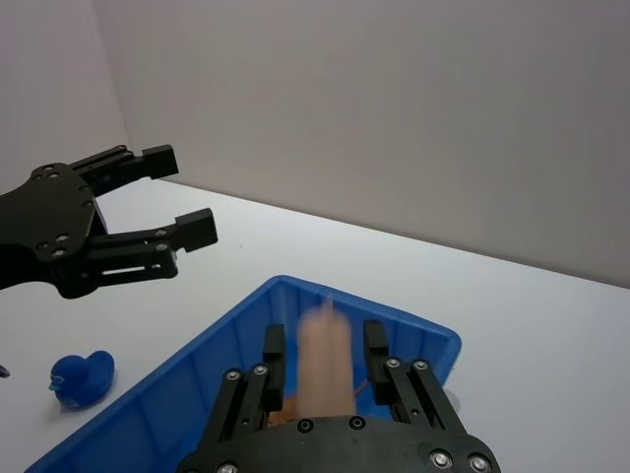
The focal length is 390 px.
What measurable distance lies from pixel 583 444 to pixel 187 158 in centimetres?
73.1

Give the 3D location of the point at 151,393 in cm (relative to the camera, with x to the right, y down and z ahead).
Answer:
(-11.3, 10.9, 26.8)

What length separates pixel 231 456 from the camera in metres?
0.095

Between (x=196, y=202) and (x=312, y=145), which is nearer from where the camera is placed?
(x=312, y=145)

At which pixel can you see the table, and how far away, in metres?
(512, 326), 0.393 metres

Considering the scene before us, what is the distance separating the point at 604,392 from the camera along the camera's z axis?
32.0cm

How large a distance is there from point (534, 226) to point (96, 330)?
0.532 metres

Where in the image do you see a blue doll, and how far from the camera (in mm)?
(84, 378), 331 mm

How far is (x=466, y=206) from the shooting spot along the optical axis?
1.665 feet

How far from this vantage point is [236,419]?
0.393 ft

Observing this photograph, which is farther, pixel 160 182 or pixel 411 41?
pixel 160 182

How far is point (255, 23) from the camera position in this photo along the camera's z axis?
55.2cm

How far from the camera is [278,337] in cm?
15.6

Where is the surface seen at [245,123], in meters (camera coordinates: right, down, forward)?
(-0.113, -0.189, 0.646)

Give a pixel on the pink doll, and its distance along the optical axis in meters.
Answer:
[325, 378], 0.145 meters

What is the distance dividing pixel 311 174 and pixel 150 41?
0.384m

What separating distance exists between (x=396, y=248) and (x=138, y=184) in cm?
56.4

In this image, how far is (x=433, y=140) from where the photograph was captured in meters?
0.495

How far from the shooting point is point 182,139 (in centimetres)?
75.2

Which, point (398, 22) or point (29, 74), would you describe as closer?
point (398, 22)
